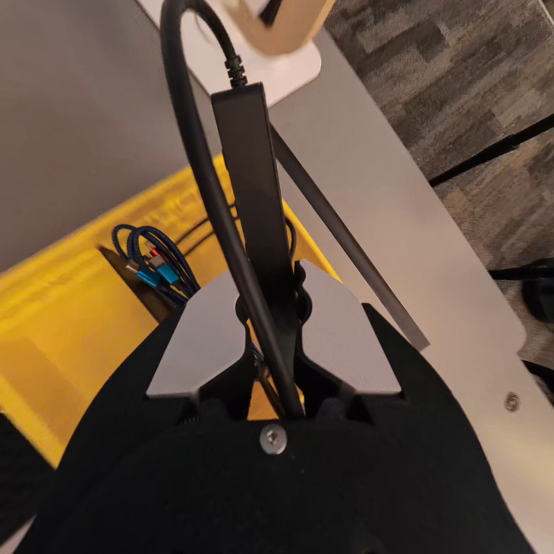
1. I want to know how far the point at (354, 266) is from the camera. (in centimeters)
32.7 centimeters
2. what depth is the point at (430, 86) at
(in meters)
1.251 meters
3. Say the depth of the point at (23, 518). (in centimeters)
22.1 centimeters
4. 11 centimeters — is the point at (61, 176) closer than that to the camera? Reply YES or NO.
NO
